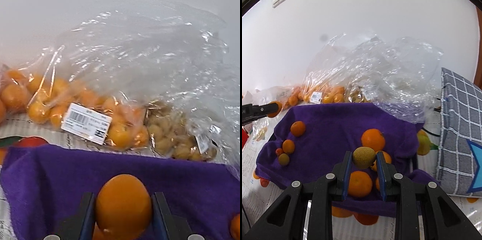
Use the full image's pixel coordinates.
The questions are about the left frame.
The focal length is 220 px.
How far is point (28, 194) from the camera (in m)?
0.171
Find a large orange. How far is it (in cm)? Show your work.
Pixel: (123, 209)
Opposite edges: (96, 206), (151, 206)
Size in the image = 151 - 96 = 55 px
True size ≈ 2.8 cm
Depth = focal length × true size / size in the image = 220 × 2.8 / 55 = 11.2 cm
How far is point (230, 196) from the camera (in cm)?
29.2
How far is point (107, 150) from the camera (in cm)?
28.0
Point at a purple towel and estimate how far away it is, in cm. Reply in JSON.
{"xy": [62, 180], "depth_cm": 21.5}
